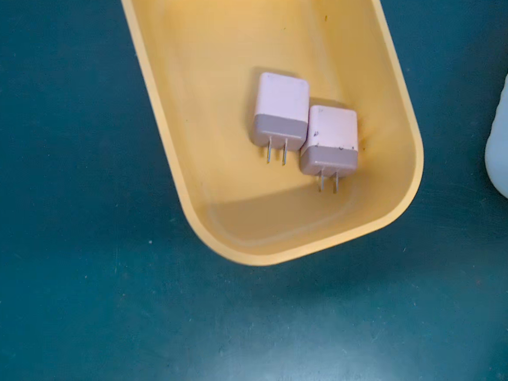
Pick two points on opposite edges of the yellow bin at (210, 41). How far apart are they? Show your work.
Actual size ≈ 16.1 cm
Edge pixels: (157, 122), (395, 53)
Apparent size = √((395 − 157)² + (122 − 53)²) = 248 px
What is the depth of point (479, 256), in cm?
26.5
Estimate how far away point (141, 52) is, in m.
0.173
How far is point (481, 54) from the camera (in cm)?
27.6
